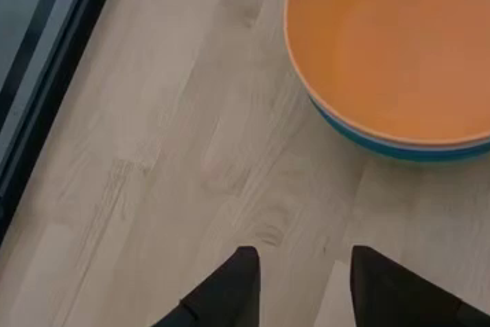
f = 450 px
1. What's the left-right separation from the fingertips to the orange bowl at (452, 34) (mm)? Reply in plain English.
Centering the tool tip on the orange bowl at (452, 34) calls for a sideways translation of 103 mm right.
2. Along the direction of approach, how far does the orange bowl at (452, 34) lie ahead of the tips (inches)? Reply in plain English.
Along the tool axis, the orange bowl at (452, 34) sits beyond the tool tip by 7.7 in.
